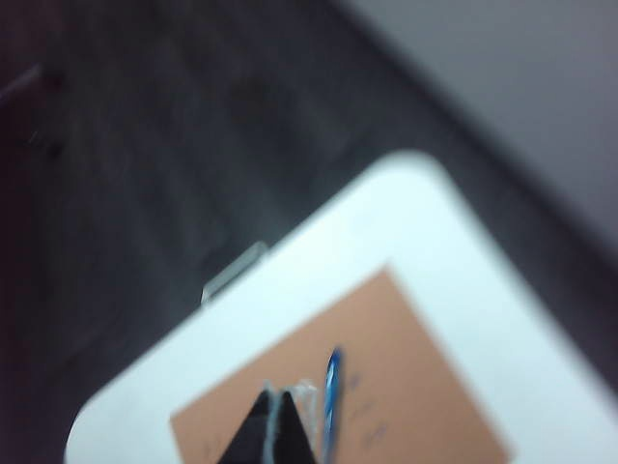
Could you estimate how far the point at (484, 219) is from the camera? Roughly is fine.
Approx. 1.1 m
Say the depth of the point at (14, 27). Roughly is fine.
Approx. 2.4 m
Is the point at (54, 313) more remote from the camera than the point at (119, 448)?
Yes
State how much farther from the camera the point at (187, 69) is than the point at (271, 226). Roughly is fine.
Approx. 0.4 m
The point at (398, 71) is how far from the point at (187, 69)? Roughly is fine.
Approx. 0.9 m
Depth reading at the point at (398, 71)? Roughly is fine.
Approx. 1.4 m
What is the Euclidean distance between the point at (54, 313) and the point at (119, 448)? Roughly is fine.
Approx. 1.3 m
